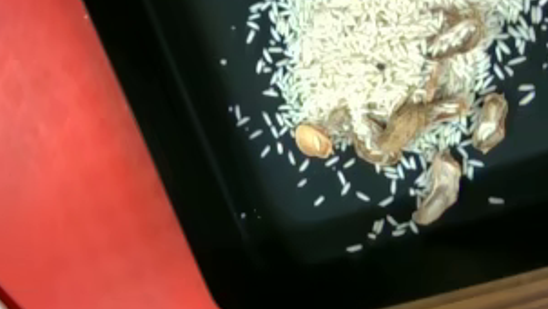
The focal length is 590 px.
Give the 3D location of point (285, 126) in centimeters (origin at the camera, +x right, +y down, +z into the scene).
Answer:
(0.5, -1.2, 26.1)

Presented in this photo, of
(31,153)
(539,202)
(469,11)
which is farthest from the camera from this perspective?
(31,153)

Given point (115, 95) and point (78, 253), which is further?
point (78, 253)

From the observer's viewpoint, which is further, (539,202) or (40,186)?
(40,186)

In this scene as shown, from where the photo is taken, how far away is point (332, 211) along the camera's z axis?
269 millimetres

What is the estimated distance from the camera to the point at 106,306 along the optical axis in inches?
11.86

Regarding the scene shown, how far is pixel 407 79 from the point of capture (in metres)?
0.24

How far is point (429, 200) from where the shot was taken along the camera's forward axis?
26.0 cm

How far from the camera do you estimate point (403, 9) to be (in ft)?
0.77

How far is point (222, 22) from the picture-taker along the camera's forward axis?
0.25 metres

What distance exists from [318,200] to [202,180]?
0.05m

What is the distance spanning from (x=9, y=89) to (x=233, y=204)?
0.399 ft

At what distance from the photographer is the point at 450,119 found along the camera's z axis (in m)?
0.25

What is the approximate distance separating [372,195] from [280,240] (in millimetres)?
48

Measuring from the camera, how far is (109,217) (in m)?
0.29

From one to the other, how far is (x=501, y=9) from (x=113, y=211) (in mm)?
194

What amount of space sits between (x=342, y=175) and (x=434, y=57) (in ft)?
0.21

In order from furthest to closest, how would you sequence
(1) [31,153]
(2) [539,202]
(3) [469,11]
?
(1) [31,153]
(2) [539,202]
(3) [469,11]

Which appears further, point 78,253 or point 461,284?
point 78,253

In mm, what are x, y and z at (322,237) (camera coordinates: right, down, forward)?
(22, 38, 274)

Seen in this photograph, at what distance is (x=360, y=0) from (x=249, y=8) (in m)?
0.05

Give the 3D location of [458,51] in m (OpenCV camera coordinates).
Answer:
(0.071, -0.040, 0.234)

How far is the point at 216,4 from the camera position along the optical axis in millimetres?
251
